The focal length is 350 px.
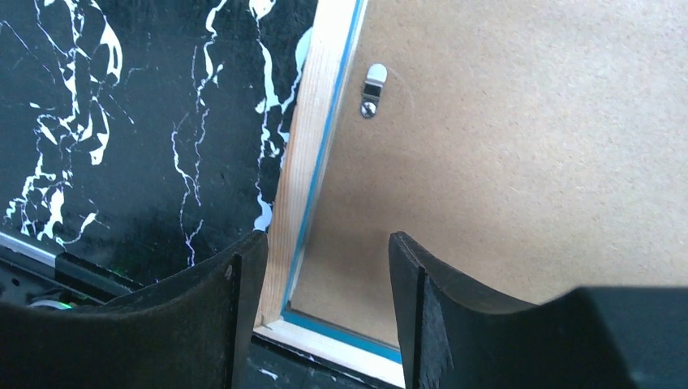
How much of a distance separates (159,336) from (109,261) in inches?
7.98

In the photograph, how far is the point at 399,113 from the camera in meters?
0.15

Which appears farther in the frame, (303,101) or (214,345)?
(303,101)

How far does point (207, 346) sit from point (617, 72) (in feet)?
0.54

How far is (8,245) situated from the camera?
0.24 meters

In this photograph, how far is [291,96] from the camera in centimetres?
16.8

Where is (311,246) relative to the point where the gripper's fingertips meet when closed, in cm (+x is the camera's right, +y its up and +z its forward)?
(-0.9, -0.7, 3.2)

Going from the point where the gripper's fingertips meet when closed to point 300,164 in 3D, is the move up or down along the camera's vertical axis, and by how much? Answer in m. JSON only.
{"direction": "up", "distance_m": 0.033}

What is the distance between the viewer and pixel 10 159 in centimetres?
21.6

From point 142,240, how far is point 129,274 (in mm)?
30

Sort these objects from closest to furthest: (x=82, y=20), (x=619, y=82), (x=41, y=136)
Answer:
(x=619, y=82)
(x=82, y=20)
(x=41, y=136)

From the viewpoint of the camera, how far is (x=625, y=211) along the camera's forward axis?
0.14m

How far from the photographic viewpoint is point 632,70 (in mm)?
129

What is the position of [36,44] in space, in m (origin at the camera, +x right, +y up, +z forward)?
(-0.166, 0.082, 0.187)

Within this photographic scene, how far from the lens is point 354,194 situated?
0.17 meters

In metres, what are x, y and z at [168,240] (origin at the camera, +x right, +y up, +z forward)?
(-0.106, -0.025, 0.210)

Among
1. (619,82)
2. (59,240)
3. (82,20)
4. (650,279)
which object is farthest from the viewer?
(59,240)

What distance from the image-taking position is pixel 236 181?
188mm

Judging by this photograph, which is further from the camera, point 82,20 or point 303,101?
point 82,20

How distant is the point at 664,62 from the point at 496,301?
0.400 ft

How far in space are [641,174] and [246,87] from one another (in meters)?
0.18

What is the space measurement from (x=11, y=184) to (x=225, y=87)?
16.6 cm

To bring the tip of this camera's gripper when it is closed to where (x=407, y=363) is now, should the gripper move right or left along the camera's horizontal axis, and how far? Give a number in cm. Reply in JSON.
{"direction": "right", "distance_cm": 2.8}

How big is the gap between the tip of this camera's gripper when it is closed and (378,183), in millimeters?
36

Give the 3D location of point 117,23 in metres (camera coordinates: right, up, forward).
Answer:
(-0.114, 0.088, 0.175)

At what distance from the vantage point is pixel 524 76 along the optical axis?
0.449 ft
